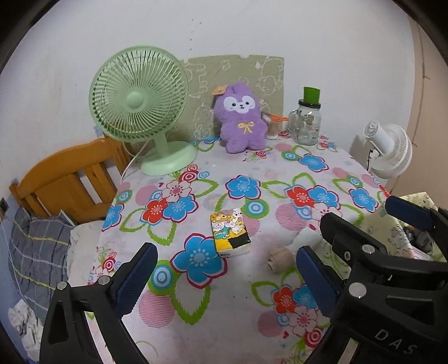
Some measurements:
To grasp the tissue pack near column 230, row 231, what opening width is needed, in centimeters? Answer: 5.1 cm
